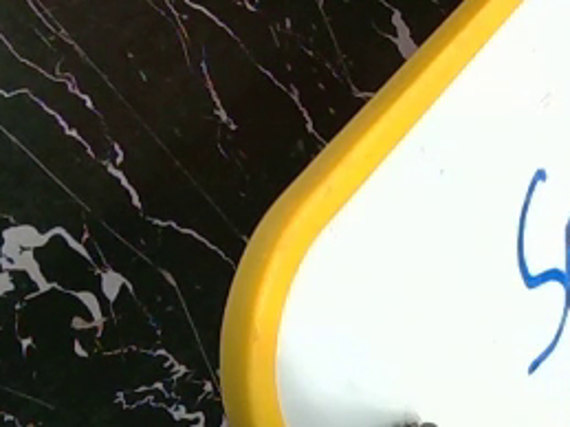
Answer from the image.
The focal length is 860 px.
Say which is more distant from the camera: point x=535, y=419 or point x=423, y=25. Depth comparison of point x=535, y=419 and point x=423, y=25: the farther is point x=423, y=25.
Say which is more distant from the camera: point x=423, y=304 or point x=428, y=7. Depth comparison of point x=423, y=304 and point x=428, y=7: the farther is point x=428, y=7.
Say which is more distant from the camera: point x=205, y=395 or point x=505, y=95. Depth comparison of point x=205, y=395 and point x=505, y=95: the farther is point x=205, y=395.
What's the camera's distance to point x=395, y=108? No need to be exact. Point x=395, y=108 lies at roughly 5 in from the camera.
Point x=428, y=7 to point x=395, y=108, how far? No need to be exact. The estimated distance from point x=395, y=108 to point x=428, y=7 is 11 in.
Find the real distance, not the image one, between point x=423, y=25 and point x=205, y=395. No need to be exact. The vector from point x=423, y=25 to point x=205, y=395 has a length of 8 in.
